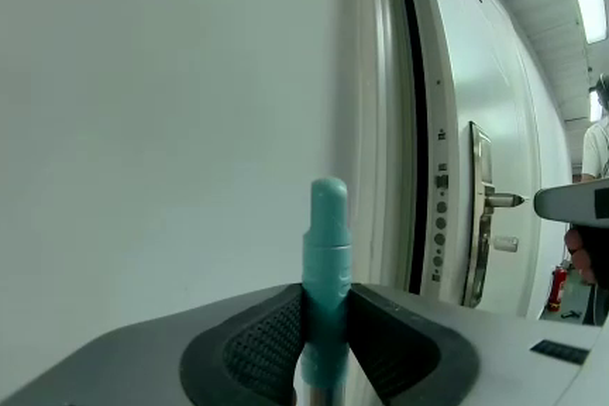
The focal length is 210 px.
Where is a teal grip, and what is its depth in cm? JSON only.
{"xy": [329, 241], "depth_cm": 10.0}
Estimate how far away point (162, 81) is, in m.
0.18
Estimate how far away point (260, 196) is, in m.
0.23
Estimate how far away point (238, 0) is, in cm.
22.0
